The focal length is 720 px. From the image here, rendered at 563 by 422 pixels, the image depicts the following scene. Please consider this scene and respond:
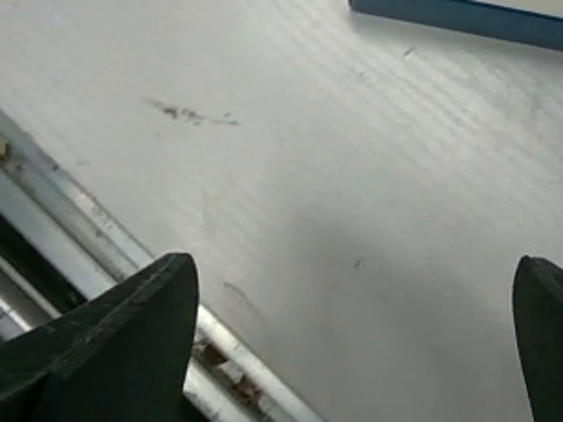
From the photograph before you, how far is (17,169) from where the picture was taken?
0.232m

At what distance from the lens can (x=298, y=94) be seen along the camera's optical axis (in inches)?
8.64

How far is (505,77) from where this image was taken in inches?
8.32

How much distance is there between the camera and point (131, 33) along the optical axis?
0.226 metres

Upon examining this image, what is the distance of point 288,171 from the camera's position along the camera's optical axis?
0.221 meters

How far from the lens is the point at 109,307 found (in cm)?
11.6

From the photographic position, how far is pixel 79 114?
9.00 inches

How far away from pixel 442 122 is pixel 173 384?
119 mm

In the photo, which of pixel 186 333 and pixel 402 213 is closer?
pixel 186 333

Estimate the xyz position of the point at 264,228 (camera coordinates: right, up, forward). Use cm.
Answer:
(-0.5, -0.5, 22.3)

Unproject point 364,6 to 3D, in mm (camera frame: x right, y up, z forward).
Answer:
(24, 60, 207)

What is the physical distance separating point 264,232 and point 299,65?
0.170ft

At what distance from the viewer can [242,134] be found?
0.222 m

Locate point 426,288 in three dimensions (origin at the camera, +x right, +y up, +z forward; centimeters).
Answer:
(4.4, -2.3, 21.7)

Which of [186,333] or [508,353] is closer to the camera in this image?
[186,333]

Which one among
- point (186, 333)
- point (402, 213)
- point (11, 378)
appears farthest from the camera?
point (402, 213)

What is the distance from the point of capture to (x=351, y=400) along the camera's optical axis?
0.222m

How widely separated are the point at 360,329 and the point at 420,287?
0.073ft

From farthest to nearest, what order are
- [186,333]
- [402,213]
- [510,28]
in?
1. [402,213]
2. [510,28]
3. [186,333]

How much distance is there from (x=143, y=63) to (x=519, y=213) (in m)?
0.124

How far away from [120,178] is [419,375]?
0.358 ft

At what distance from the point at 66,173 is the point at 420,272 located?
4.44 inches
